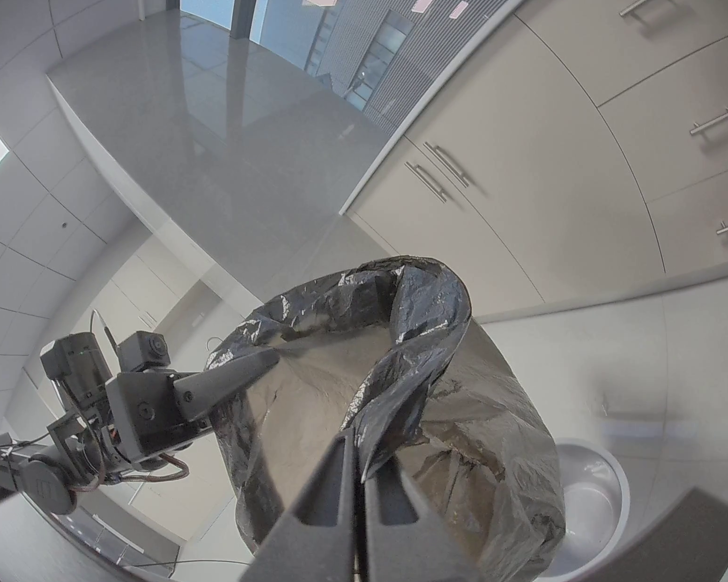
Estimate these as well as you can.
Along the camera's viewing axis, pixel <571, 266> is 54.0 cm out.
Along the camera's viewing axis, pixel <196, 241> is 66.3 cm out.
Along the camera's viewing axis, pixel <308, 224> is 84.5 cm out.
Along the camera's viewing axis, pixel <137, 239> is 193.5 cm out.
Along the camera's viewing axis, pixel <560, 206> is 45.8 cm out.
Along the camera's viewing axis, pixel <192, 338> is 198.5 cm out.
